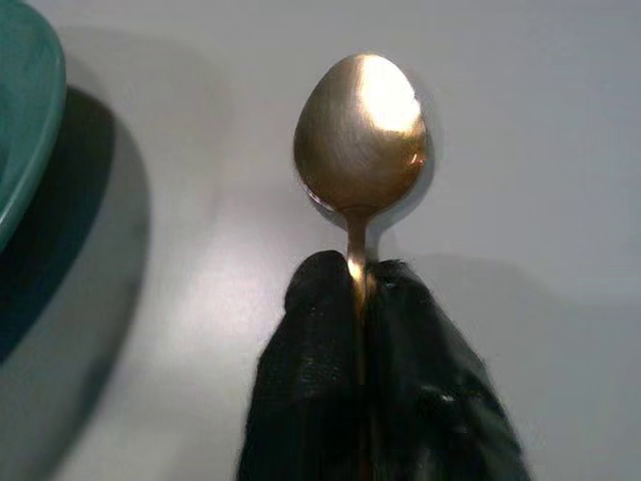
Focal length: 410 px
Point to the gold spoon, then give the depth in centimeters. Answer can't see it if you can't see it.
Answer: x=361, y=131, 11.1 centimeters
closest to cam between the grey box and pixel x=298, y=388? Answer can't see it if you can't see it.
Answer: can't see it
